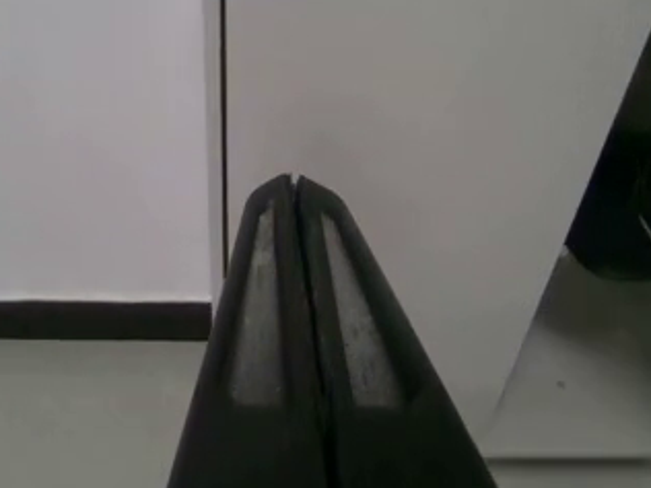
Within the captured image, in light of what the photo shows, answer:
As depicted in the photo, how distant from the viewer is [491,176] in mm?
441

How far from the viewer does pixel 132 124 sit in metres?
0.671

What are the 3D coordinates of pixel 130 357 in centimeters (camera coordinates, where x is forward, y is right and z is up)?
(84.4, -25.0, -14.5)

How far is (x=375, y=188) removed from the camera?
0.432 m

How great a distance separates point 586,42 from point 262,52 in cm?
17.7

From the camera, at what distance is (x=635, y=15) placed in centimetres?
38.1

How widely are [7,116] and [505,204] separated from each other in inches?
19.32

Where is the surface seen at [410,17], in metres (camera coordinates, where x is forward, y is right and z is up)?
(0.359, 0.043, 0.119)

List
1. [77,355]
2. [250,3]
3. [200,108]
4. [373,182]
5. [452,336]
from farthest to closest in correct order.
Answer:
[77,355], [200,108], [452,336], [373,182], [250,3]

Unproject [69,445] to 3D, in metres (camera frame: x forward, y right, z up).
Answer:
(0.760, -0.299, -0.236)

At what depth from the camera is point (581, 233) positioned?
58.2cm

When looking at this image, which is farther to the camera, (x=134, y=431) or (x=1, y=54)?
(x=134, y=431)

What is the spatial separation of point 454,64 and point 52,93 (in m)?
0.428

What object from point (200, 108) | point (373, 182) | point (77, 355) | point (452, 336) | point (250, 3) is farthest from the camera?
point (77, 355)

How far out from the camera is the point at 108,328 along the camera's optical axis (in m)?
0.841

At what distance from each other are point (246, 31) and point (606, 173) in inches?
16.33

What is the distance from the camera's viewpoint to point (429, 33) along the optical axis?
1.206 feet

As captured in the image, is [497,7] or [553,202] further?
[553,202]

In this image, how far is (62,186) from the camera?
0.711 m

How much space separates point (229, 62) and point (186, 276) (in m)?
0.492

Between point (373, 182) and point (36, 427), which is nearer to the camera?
point (373, 182)

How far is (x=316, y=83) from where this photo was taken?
1.233 feet

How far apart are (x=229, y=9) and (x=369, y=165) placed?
0.431ft
